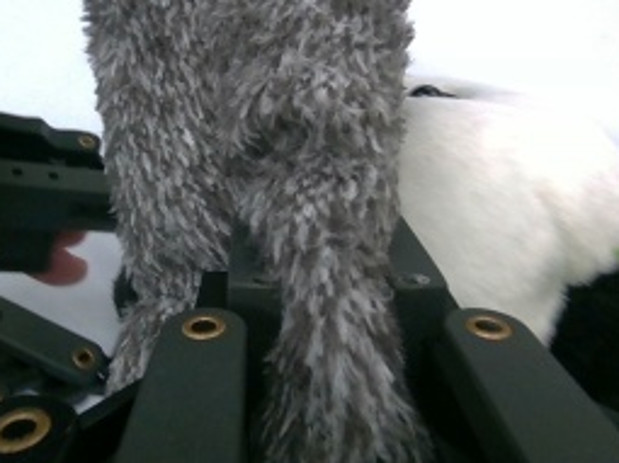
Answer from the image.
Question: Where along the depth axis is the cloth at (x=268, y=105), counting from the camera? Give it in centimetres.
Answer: ~8.6 cm

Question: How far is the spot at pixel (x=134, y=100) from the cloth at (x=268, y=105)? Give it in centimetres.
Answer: ~3.3 cm

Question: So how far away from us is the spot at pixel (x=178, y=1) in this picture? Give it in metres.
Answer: ~0.100 m

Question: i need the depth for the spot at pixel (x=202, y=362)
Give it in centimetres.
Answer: ~6.6 cm

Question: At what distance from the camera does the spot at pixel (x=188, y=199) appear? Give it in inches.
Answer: ~3.9 in

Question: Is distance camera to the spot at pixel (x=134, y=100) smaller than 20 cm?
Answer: Yes

